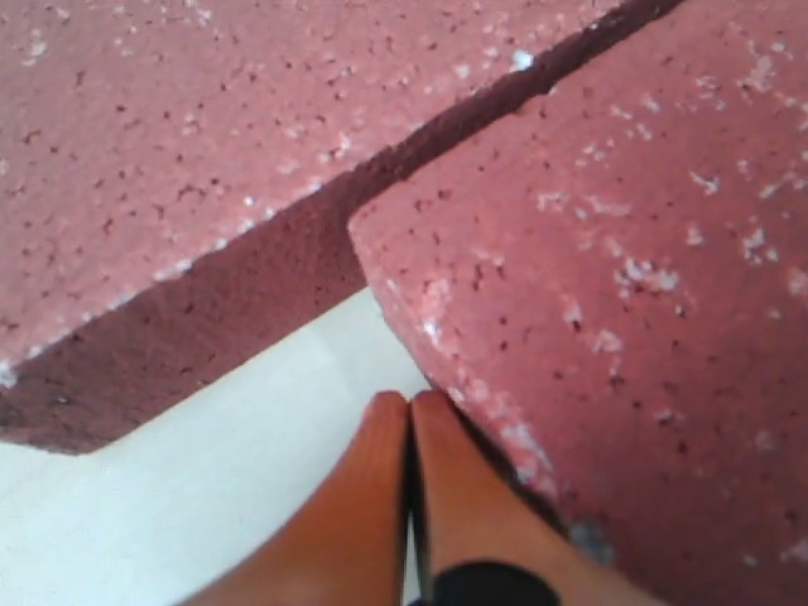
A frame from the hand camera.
<question>Is the brick located at [590, 272] left or right of the robot hand?</question>
<answer>Relative to my fingers, the brick located at [590, 272] is on my right.</answer>
<question>In the gripper's own coordinates, how far up or down is the brick located at [590, 272] from its approach axis? (Unit: centimetres)</question>
<answer>Measured in the wrist cam image, the brick located at [590, 272]'s vertical distance from the end effector's aim line is 3.8 centimetres up.</answer>
